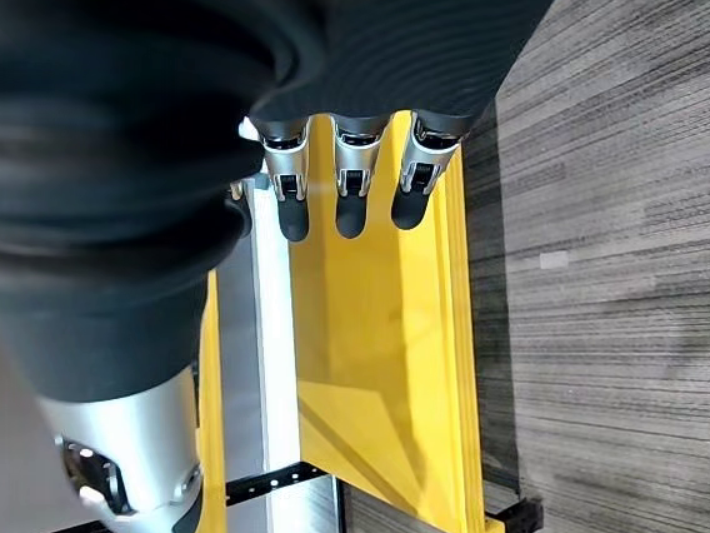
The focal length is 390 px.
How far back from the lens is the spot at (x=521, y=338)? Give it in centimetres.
About 63.0 centimetres.
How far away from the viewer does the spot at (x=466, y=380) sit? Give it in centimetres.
About 52.0 centimetres.
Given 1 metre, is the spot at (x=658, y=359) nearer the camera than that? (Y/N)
Y.
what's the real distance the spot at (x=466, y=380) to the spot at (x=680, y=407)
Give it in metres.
About 0.247 metres.
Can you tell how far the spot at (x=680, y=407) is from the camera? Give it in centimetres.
About 48.7 centimetres.
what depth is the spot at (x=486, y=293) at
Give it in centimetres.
About 67.8 centimetres.
